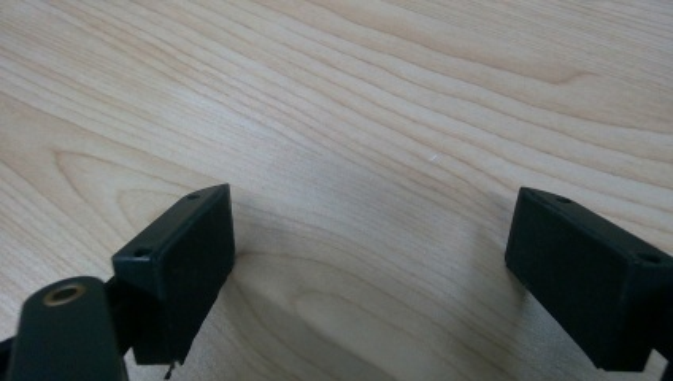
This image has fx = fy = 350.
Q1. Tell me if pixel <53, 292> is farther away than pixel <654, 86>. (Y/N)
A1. N

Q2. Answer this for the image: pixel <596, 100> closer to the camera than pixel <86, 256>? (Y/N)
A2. N

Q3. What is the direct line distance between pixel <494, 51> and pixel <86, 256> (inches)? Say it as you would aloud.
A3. six inches

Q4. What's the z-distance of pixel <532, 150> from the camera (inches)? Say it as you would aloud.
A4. five inches

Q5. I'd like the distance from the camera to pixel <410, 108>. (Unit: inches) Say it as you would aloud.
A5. five inches

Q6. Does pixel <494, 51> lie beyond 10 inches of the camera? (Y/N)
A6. N

